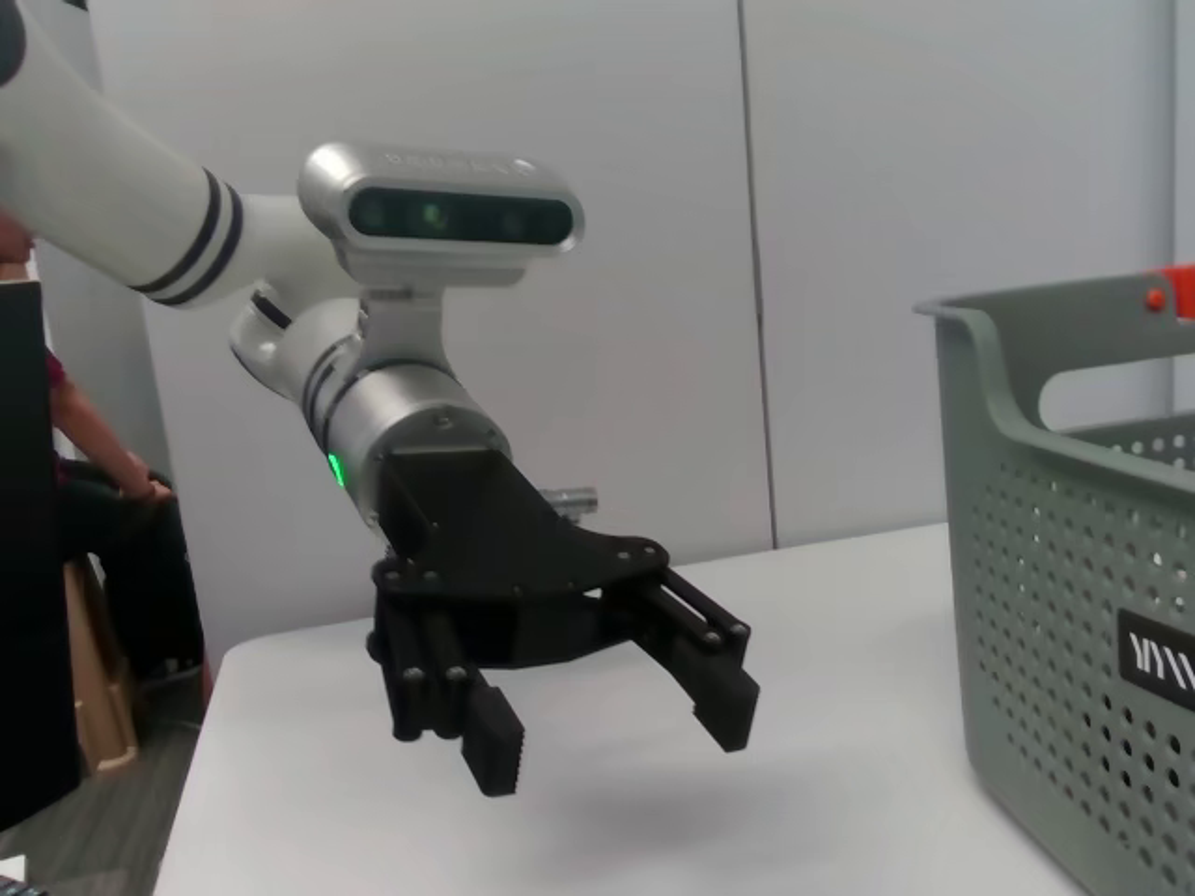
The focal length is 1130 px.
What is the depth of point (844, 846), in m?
0.440
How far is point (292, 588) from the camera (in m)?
0.797
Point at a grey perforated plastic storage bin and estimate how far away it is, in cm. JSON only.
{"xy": [1072, 527], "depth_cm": 35.7}
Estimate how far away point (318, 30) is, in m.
0.718
